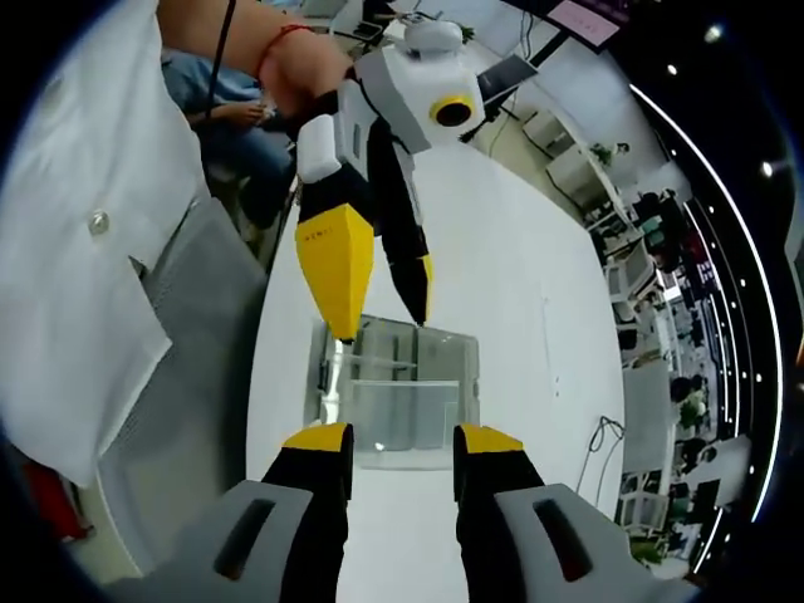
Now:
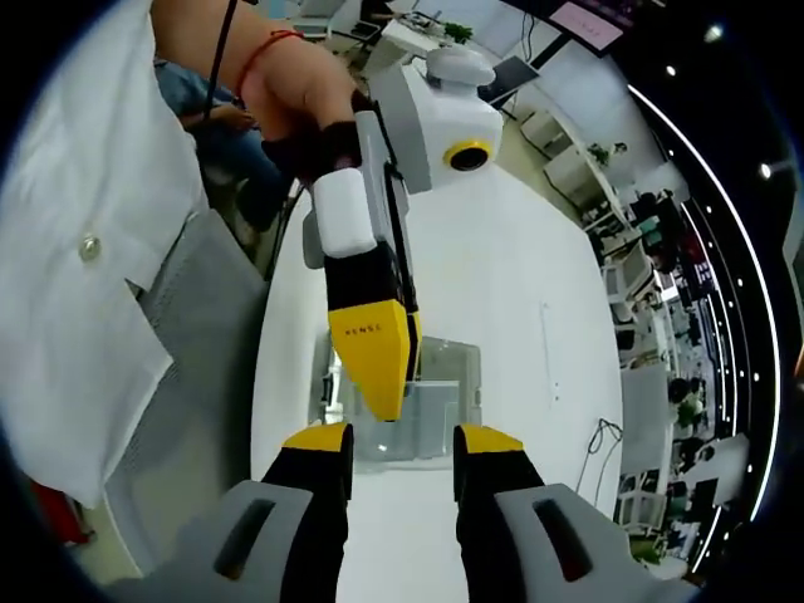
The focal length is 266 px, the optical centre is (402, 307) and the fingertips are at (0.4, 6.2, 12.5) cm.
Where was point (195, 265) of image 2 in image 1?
[197, 248]
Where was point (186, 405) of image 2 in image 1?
[185, 394]
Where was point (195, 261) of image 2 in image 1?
[197, 245]
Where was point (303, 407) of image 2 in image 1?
[299, 399]
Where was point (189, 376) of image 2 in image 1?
[188, 366]
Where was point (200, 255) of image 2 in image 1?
[202, 239]
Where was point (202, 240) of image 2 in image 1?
[205, 225]
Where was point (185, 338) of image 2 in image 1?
[185, 327]
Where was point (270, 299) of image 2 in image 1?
[269, 291]
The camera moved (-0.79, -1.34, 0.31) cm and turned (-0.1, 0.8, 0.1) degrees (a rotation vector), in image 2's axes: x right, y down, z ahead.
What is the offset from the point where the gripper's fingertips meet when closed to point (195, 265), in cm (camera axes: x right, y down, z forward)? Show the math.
In image 1: (197, 248)
Lens distortion: too large to triangulate
Depth: about 17.3 cm
Right of the camera: about -17.6 cm
Down from the camera: about -3.5 cm
Offset = (right, down, depth) - fingertips = (-17.6, -3.5, 17.3) - (0.4, 6.2, 12.5) = (-18.0, -9.7, 4.8) cm
Between the fingers? no
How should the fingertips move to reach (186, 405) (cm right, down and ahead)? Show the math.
In image 1: (185, 394)
Lens distortion: too large to triangulate
Depth: about 17.5 cm
Right of the camera: about -20.3 cm
Down from the camera: about 9.2 cm
Offset = (right, down, depth) - fingertips = (-20.3, 9.2, 17.5) - (0.4, 6.2, 12.5) = (-20.7, 3.0, 5.0) cm
Between the fingers? no
